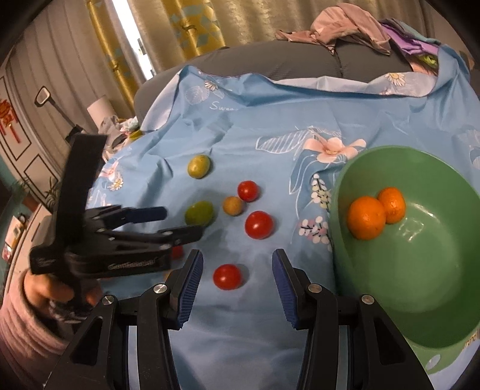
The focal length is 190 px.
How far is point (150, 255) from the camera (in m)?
0.12
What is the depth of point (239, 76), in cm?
42.7
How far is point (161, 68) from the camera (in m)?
0.74
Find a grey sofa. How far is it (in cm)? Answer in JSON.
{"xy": [270, 60], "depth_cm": 41.5}
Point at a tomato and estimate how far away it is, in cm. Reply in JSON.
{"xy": [226, 276], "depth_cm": 16.7}
